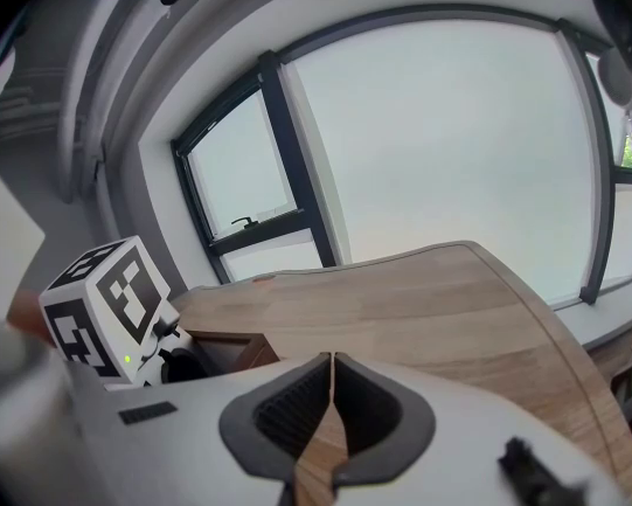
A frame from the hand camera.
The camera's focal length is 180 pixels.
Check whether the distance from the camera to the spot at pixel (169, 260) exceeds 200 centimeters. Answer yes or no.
no
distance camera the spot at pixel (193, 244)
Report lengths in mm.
1158 millimeters
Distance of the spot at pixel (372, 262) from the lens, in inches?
18.4 inches
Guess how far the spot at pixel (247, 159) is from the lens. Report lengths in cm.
96.3 centimeters
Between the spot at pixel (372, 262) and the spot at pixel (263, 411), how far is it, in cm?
45.5 centimeters
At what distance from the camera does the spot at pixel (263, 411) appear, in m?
0.048 meters
